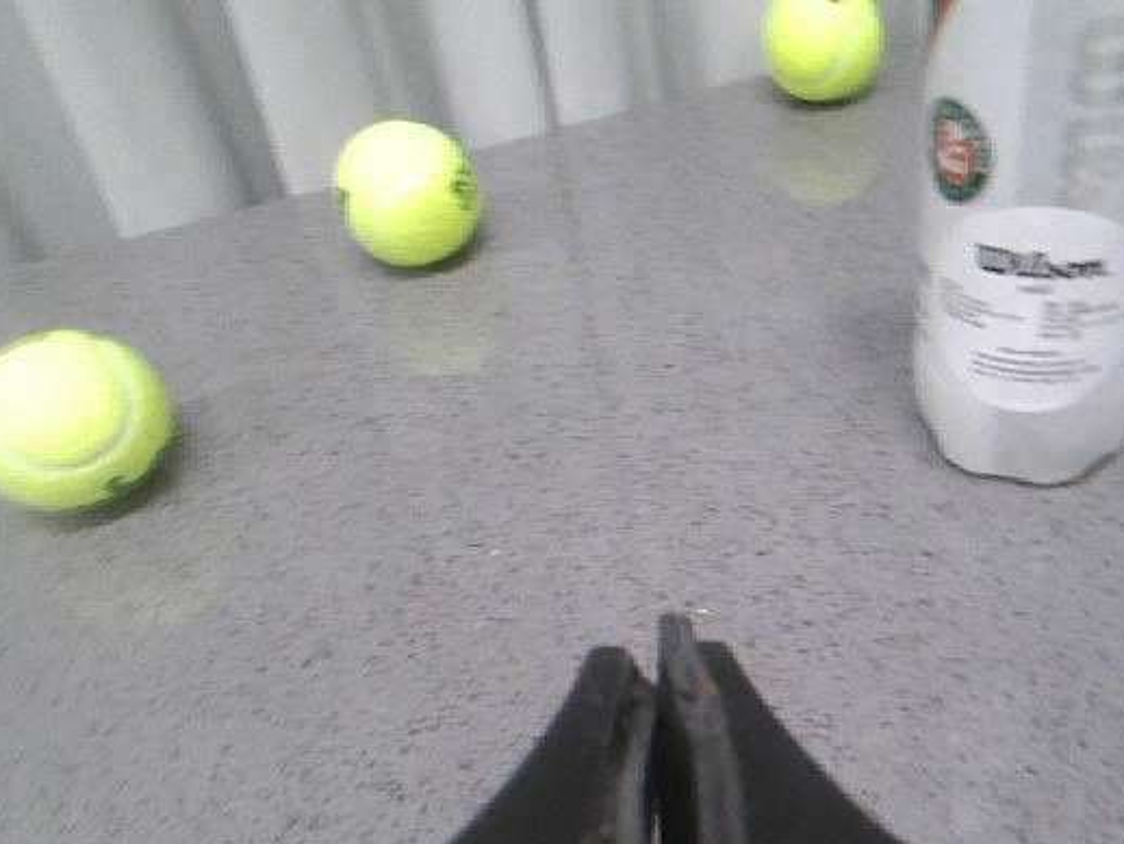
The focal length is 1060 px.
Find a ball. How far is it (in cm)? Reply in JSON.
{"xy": [66, 411], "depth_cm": 35.7}
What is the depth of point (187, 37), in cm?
54.0
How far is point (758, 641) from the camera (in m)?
0.312
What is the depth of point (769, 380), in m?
0.409
